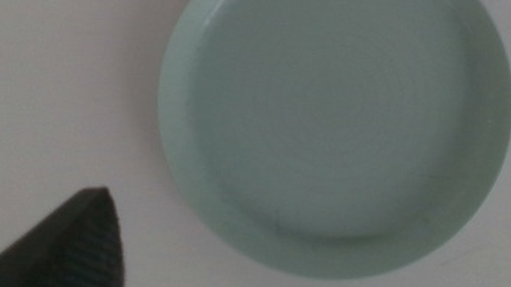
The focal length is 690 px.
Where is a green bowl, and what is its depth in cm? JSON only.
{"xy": [335, 99], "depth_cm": 37.6}
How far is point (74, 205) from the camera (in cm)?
10.7
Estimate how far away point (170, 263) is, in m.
0.372
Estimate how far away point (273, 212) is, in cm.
36.8
